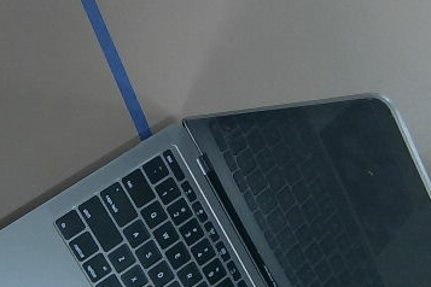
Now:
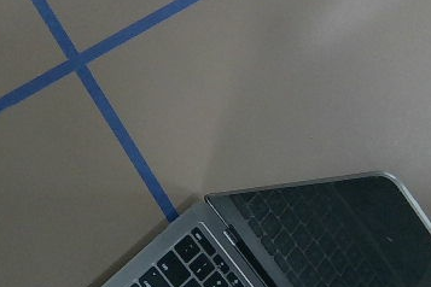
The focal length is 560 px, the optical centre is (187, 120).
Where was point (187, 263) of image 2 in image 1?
[154, 184]
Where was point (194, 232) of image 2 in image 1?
[166, 154]
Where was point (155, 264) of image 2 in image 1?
[119, 180]
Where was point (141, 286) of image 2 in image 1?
[102, 200]
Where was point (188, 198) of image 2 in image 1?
[165, 118]
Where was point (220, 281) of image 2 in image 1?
[184, 208]
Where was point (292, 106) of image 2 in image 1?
[288, 43]
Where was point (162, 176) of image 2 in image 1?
[141, 92]
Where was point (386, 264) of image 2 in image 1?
[361, 202]
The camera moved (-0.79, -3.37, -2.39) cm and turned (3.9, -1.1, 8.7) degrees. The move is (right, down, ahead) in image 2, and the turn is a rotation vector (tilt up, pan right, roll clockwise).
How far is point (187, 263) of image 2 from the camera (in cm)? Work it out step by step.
Match in image 1: (154, 184)
Lens distortion: small
Corrected for the turn = (154, 184) rotated by (-3.9, 1.1, -8.7) degrees = (178, 226)
Shift in y = 226 - 263 = -37 px
Pixels from centre = 226 - 120 = 106 px
Depth = (focal length × move down - pixels from centre × move ahead) / shift = (560 × (-3.37) - 106 × (-2.39)) / (-37) = (-1887.2 - (-253.34)) / (-37) = -1633.86 / (-37) = 44.2 cm
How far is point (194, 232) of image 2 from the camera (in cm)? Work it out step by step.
Match in image 1: (166, 154)
Lens distortion: small
Corrected for the turn = (166, 154) rotated by (-3.9, 1.1, -8.7) degrees = (185, 194)
Shift in y = 194 - 232 = -38 px
Pixels from centre = 194 - 120 = 74 px
Depth = (focal length × move down - pixels from centre × move ahead) / shift = (560 × (-3.37) - 74 × (-2.39)) / (-38) = (-1887.2 - (-176.86)) / (-38) = -1710.34 / (-38) = 45.0 cm
